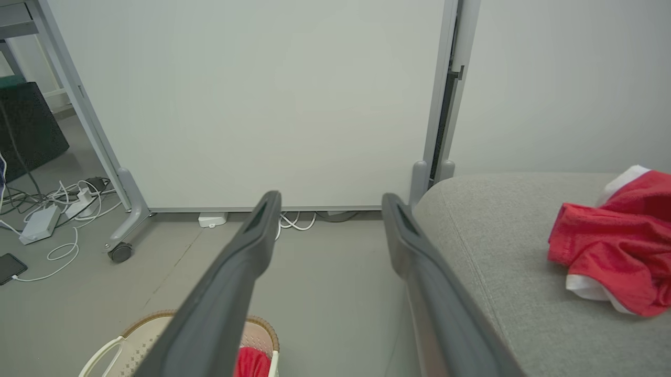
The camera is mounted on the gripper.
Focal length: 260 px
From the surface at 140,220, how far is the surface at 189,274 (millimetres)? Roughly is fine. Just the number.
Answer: 318
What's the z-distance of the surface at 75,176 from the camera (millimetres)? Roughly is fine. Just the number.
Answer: 1422
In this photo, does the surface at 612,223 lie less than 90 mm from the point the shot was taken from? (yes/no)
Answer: no
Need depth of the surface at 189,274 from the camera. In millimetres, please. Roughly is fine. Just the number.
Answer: 741
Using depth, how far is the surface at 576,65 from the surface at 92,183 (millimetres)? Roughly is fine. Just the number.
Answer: 1825
